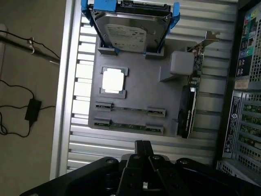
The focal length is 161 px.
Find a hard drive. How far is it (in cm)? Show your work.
Position in the image: (130, 32)
Edges: (90, 24), (171, 28)
Span in the image = √((171 - 90)² + (28 - 24)²) = 81 px
Real span ≈ 11.1 cm
Distance from the camera = focal length · real span / span in the image = 161 · 11.1 / 81 = 22.1 cm
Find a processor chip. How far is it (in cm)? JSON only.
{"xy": [113, 80], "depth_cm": 32.9}
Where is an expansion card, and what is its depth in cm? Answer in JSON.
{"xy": [189, 106], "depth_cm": 26.9}
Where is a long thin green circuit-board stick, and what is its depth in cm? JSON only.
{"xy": [128, 125], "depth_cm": 34.5}
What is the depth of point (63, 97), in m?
0.358
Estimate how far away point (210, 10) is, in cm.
34.3
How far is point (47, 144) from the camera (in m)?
1.244
